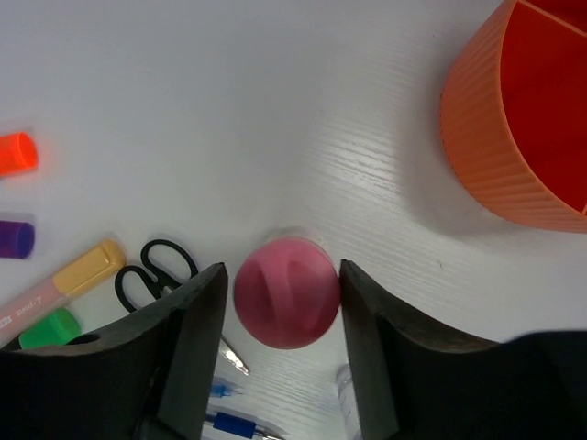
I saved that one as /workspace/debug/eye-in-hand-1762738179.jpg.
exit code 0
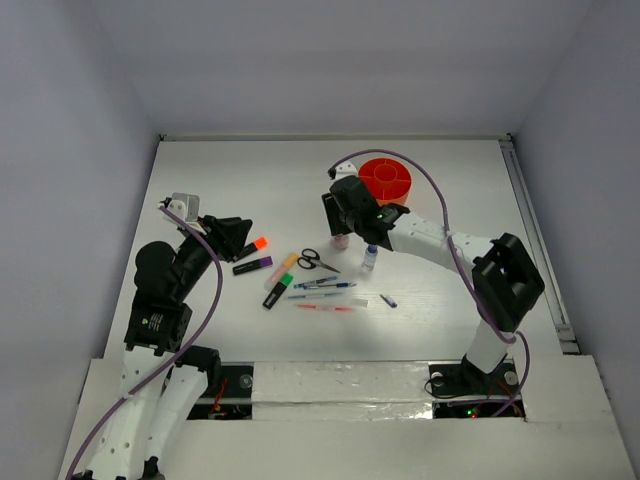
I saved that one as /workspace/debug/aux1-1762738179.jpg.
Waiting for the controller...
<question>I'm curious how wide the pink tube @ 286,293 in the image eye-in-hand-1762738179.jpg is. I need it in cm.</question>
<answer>4.1 cm</answer>
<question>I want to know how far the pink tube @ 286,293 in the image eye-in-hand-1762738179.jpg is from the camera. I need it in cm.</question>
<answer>13.2 cm</answer>
